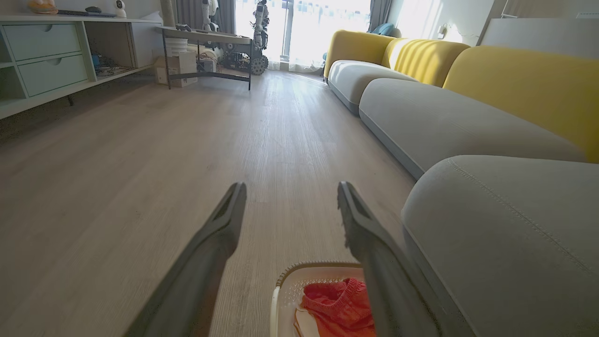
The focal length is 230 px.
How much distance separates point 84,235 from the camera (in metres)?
0.63

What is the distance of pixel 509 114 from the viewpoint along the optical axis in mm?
1053

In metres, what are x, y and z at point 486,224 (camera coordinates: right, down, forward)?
(0.369, 0.093, 0.433)

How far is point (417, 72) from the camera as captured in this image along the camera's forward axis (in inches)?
82.92

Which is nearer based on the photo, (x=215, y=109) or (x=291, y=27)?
(x=215, y=109)

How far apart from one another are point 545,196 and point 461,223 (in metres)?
0.15

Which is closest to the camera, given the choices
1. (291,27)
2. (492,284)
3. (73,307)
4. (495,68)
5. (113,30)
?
(492,284)

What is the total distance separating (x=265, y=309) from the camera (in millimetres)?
524

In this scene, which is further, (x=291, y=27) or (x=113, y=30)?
(x=291, y=27)

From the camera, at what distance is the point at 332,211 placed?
86.6 cm

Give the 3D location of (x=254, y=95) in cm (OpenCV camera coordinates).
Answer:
(-43.4, -81.7, 223.9)

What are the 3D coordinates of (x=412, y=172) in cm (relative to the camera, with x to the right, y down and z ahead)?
(56.9, -2.4, 112.8)

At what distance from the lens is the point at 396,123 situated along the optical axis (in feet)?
4.16

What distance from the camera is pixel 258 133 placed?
1441mm

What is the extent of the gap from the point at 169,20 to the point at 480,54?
2948 millimetres

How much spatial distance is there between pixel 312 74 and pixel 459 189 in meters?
3.98

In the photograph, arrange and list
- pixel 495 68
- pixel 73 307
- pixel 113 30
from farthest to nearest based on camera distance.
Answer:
pixel 113 30
pixel 495 68
pixel 73 307

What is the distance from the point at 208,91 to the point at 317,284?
7.026ft

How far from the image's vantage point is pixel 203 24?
2954 mm

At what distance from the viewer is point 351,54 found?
288.7cm

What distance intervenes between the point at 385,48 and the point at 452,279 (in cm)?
308.3

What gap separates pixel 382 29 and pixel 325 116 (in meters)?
2.43

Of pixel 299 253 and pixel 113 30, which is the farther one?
pixel 113 30
